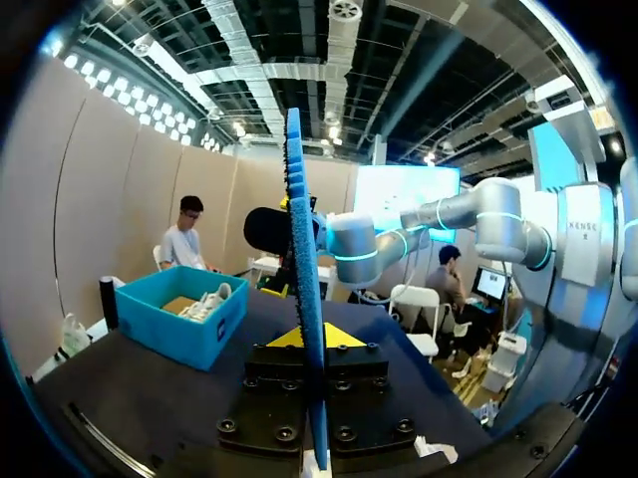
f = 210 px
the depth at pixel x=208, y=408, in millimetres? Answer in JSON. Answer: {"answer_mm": 273}
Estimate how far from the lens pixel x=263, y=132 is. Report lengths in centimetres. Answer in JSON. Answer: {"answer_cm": 654.6}
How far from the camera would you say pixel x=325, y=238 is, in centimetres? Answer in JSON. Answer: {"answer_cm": 45.8}
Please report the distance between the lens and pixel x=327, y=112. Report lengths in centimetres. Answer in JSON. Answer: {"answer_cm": 496.5}
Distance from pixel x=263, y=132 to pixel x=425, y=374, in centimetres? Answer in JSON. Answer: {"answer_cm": 776.1}
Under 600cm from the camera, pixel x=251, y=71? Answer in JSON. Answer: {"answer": true}
